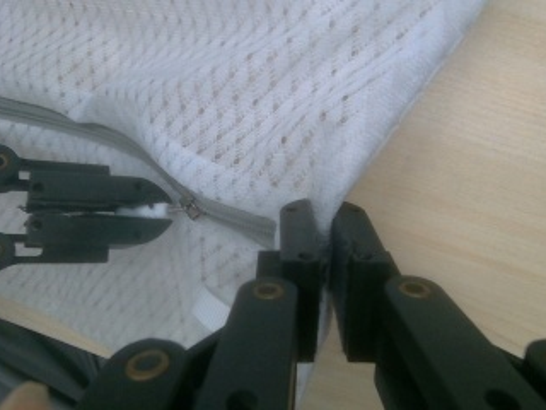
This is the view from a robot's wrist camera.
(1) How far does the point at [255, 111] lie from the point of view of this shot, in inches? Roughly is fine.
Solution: 6 in.
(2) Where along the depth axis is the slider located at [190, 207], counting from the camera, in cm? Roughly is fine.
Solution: 17 cm.
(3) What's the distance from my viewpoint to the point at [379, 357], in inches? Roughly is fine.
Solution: 3 in.
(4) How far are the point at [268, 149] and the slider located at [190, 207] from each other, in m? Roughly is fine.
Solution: 0.05 m.
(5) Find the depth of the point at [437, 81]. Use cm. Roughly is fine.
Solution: 15 cm.
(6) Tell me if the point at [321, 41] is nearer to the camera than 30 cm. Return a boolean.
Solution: True
